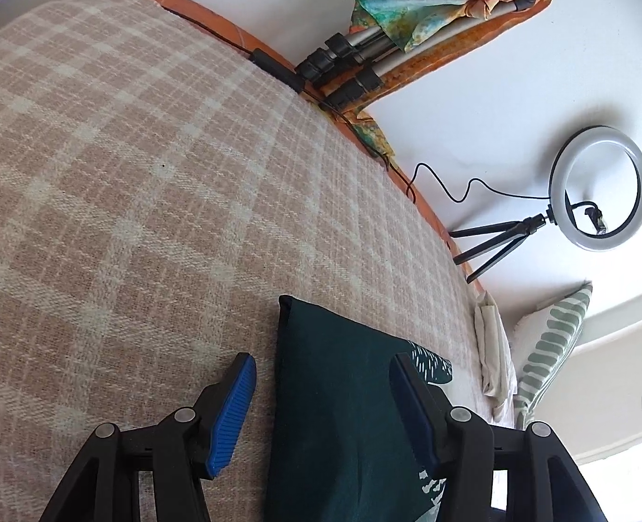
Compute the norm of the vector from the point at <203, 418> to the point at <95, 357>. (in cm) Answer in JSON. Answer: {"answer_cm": 4.6}
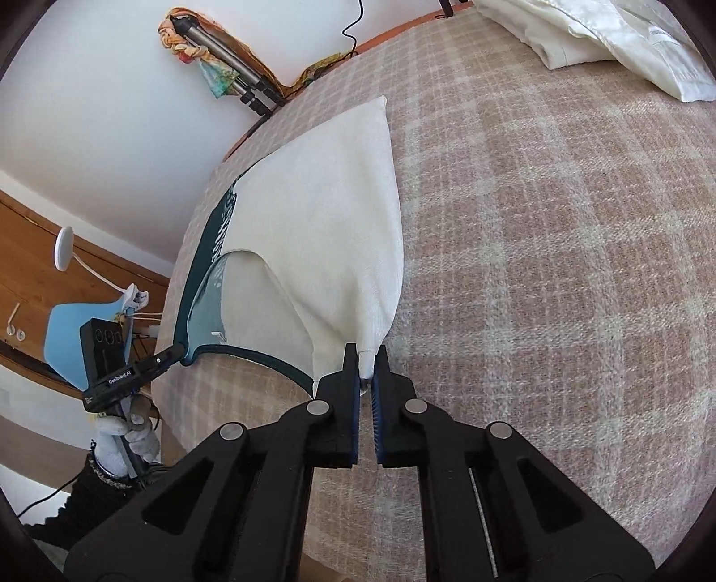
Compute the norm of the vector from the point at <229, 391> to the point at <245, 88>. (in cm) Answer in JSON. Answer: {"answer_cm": 52.7}
